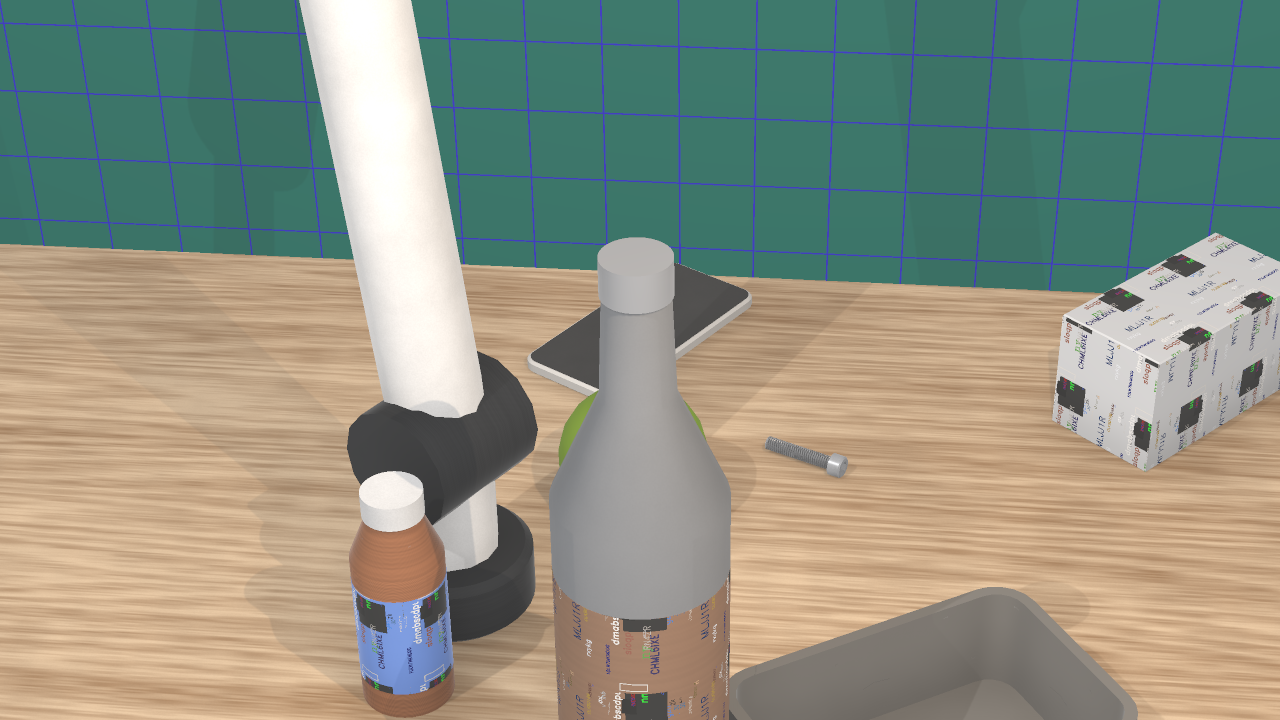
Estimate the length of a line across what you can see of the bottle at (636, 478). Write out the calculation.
Actual size ~ 7.1 cm
Opposite edges: (554, 478), (726, 478)
Size in pixels = 726 - 554 = 172 px
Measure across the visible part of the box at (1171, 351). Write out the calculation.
Actual size ~ 9.7 cm
Opposite edges: (1132, 278), (1213, 429)
Size in pixels = sqrt((1213 - 1132)**2 + (429 - 278)**2) = 171 px
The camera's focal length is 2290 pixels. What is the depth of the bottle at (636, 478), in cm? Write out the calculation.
Distance = focal length * actual size / size in pixels = 2290 * 7.1 / 172 = 94.5 cm
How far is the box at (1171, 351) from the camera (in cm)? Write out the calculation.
Distance = focal length * actual size / size in pixels = 2290 * 9.7 / 171 = 129.9 cm
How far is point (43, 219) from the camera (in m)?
1.74
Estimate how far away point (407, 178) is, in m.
1.05
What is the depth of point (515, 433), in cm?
113.3
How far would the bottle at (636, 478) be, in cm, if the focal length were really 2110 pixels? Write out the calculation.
Distance = focal length * actual size / size in pixels = 2110 * 7.1 / 172 = 87.1 cm
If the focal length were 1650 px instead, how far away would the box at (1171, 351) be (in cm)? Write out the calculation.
Distance = focal length * actual size / size in pixels = 1650 * 9.7 / 171 = 93.6 cm
